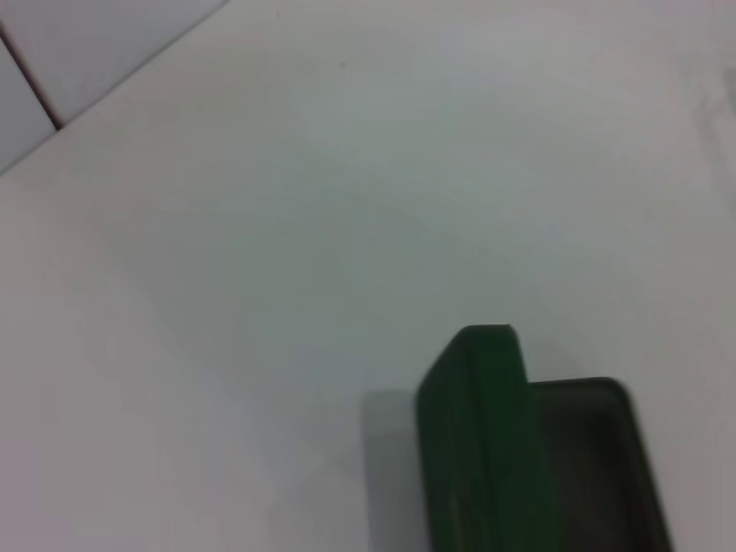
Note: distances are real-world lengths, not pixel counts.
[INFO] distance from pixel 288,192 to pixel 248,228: 2.5cm
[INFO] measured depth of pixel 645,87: 34.4cm
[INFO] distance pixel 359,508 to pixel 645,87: 24.2cm
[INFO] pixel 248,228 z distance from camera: 31.3cm
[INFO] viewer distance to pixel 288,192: 32.1cm
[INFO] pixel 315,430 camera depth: 26.7cm
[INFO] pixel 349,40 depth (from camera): 36.2cm
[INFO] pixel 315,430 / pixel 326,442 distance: 0.6cm
